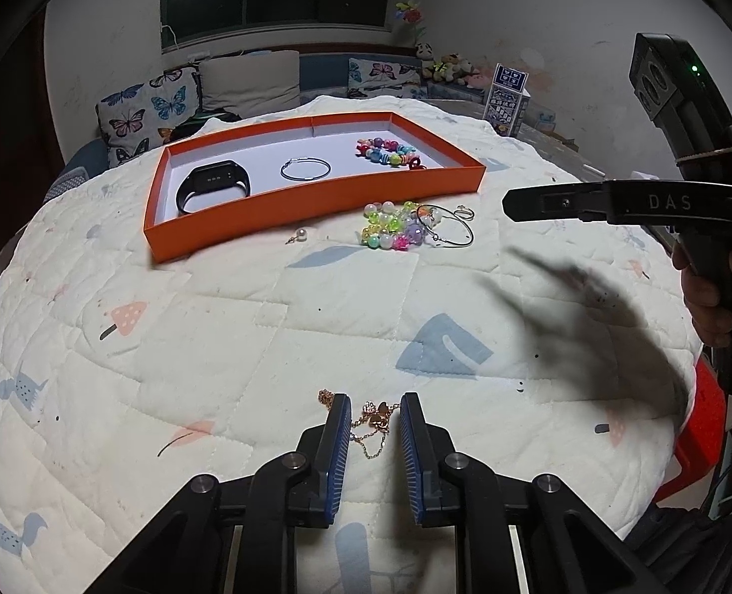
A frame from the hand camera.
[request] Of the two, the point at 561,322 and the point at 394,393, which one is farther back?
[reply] point at 561,322
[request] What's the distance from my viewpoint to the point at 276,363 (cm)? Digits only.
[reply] 14.4
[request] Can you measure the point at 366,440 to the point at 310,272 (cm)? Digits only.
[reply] 10.7
